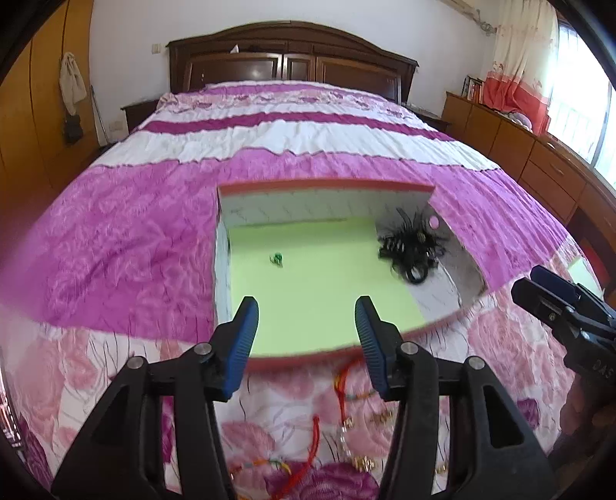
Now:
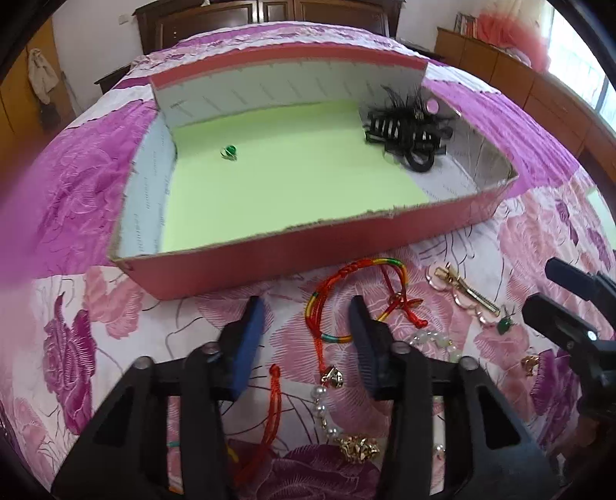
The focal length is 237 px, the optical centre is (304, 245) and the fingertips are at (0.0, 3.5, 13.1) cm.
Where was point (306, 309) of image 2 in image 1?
[335, 382]
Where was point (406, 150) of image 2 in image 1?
[407, 267]
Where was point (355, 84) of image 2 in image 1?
[376, 206]
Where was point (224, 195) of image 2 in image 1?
[276, 299]
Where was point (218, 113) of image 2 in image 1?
[267, 221]
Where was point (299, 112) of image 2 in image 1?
[330, 227]
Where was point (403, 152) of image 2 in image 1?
[405, 267]
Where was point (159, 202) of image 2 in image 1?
[224, 297]
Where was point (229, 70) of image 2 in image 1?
[283, 192]
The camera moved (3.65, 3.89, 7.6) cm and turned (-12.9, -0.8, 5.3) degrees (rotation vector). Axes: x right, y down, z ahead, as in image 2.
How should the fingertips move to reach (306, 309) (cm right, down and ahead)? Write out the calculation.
Same point in image 1: (335, 382)
Lens distortion: too large to triangulate
Depth ~ 12.1 cm
Right of the camera = (x - centre x) * depth / focal length = (306 - 304) * 12.1 / 237 = 0.1 cm
Down from the camera = (y - centre y) * depth / focal length = (309 - 245) * 12.1 / 237 = 3.3 cm
Offset = (right, down, depth) - fingertips = (0.1, 3.3, 12.1) - (0.0, 3.5, 13.1) = (0.1, -0.2, -1.0) cm
Is that point where the fingertips would close? yes
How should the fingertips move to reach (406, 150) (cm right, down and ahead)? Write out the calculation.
Same point in image 1: (407, 267)
Lens distortion: too large to triangulate
Depth ~ 18.1 cm
Right of the camera ~ 8.9 cm
Down from the camera ~ -8.3 cm
Offset = (right, down, depth) - fingertips = (8.9, -8.3, 18.1) - (0.0, 3.5, 13.1) = (8.9, -11.8, 5.0) cm
Is that point where the fingertips would close? no
